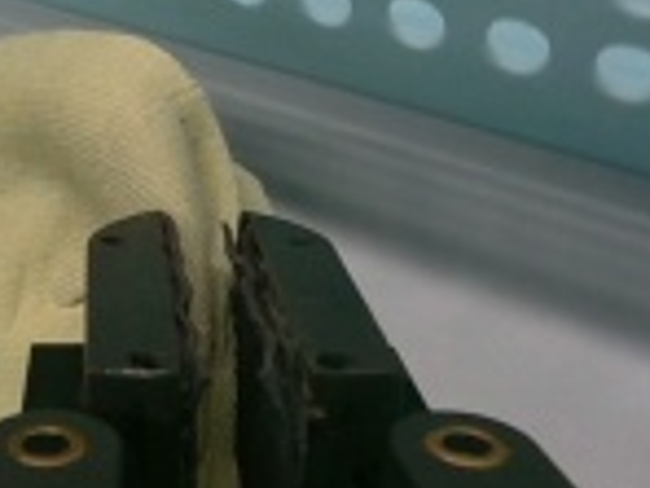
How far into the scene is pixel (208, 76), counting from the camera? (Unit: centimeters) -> 17.5
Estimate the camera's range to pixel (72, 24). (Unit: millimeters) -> 187
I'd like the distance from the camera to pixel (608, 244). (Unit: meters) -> 0.149
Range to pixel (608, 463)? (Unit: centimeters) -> 13.0
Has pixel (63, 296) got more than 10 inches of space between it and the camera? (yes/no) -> No
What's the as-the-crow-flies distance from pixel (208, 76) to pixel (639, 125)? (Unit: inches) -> 2.9
